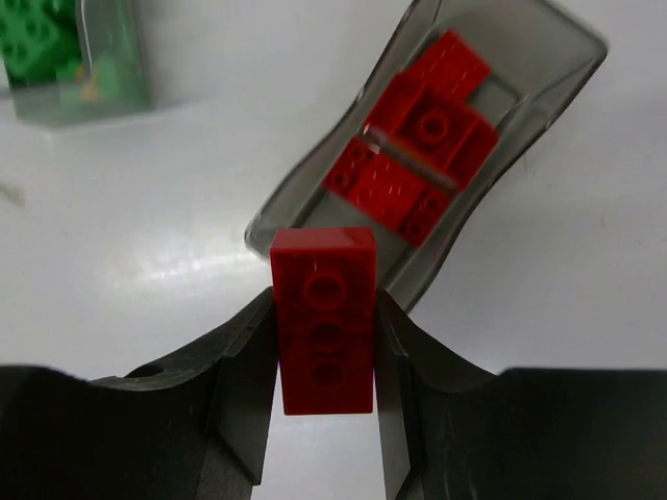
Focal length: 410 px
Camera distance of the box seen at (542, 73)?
21.0 centimeters
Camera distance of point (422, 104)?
20.7 centimeters
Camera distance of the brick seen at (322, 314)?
12.7 centimeters
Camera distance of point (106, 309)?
25.3 centimeters
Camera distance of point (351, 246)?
12.1 centimeters
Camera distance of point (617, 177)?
23.2 centimeters
